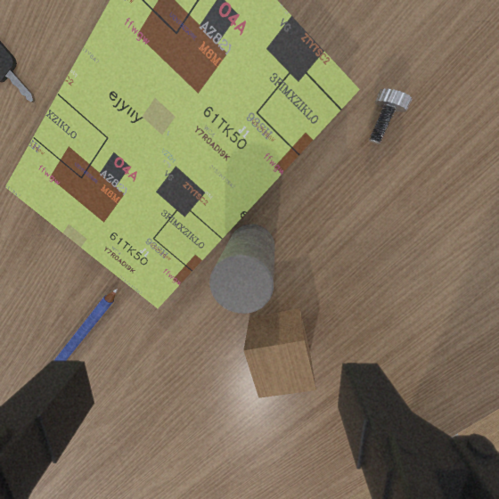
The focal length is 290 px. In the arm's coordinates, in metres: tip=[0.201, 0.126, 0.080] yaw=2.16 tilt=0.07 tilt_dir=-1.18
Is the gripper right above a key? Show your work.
Key: pixel (8, 72)
Spot straight below the gripper: (239, 290)
Gap right in the picture: about -0.160 m
Gap up in the picture: about 0.123 m
Picture right, in the arm's axes = (cos(yaw), sin(yaw)) = (cos(2.16), sin(2.16)) = (-0.556, 0.831)
Picture up, in the arm's axes = (-sin(yaw), cos(yaw)) = (-0.831, -0.556)
Move = gap right * picture right + gap up * picture up = -0.160 * (-0.556, 0.831) + 0.123 * (-0.831, -0.556) = (-0.013, -0.201) m
Target = tip + move = (0.201, 0.126) + (-0.013, -0.201) = (0.188, -0.075) m
Distance to move = sqrt((-0.013)^2 + (-0.201)^2) = 0.201 m
Lined up (within 0.02 m)? 0.201 >= 0.02, so no
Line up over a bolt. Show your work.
Bolt: pixel (388, 106)
Spot straight below the gripper: (239, 290)
Gap right in the picture: about 0.084 m
Gap up in the picture: about 0.094 m
Picture right, in the arm's axes = (cos(yaw), sin(yaw)) = (cos(2.16), sin(2.16)) = (-0.556, 0.831)
Picture up, in the arm's axes = (-sin(yaw), cos(yaw)) = (-0.831, -0.556)
Move = gap right * picture right + gap up * picture up = 0.084 * (-0.556, 0.831) + 0.094 * (-0.831, -0.556) = (-0.125, 0.018) m
Target = tip + move = (0.201, 0.126) + (-0.125, 0.018) = (0.076, 0.144) m
Distance to move = sqrt((-0.125)^2 + 0.018^2) = 0.126 m
Lined up to begin with (within 0.02 m)? 0.126 >= 0.02, so no
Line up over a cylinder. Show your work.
Cylinder: pixel (245, 271)
Spot straight below the gripper: (239, 290)
Gap right in the picture: about 0.004 m
Gap up in the picture: about 0.011 m
Picture right, in the arm's axes = (cos(yaw), sin(yaw)) = (cos(2.16), sin(2.16)) = (-0.556, 0.831)
Picture up, in the arm's axes = (-sin(yaw), cos(yaw)) = (-0.831, -0.556)
Move = gap right * picture right + gap up * picture up = 0.004 * (-0.556, 0.831) + 0.011 * (-0.831, -0.556) = (-0.011, -0.003) m
Target = tip + move = (0.201, 0.126) + (-0.011, -0.003) = (0.190, 0.123) m
Distance to move = sqrt((-0.011)^2 + (-0.003)^2) = 0.011 m
Lined up to begin with (within 0.02 m)? 0.011 < 0.02, so yes
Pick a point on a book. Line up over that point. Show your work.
Book: pixel (175, 131)
Spot straight below the gripper: (239, 290)
Gap right in the picture: about -0.042 m
Gap up in the picture: about 0.082 m
Picture right, in the arm's axes = (cos(yaw), sin(yaw)) = (cos(2.16), sin(2.16)) = (-0.556, 0.831)
Picture up, in the arm's axes = (-sin(yaw), cos(yaw)) = (-0.831, -0.556)
Move = gap right * picture right + gap up * picture up = -0.042 * (-0.556, 0.831) + 0.082 * (-0.831, -0.556) = (-0.045, -0.080) m
Target = tip + move = (0.201, 0.126) + (-0.045, -0.080) = (0.156, 0.046) m
Distance to move = sqrt((-0.045)^2 + (-0.080)^2) = 0.092 m
Lined up to begin with (within 0.02 m)? 0.092 >= 0.02, so no
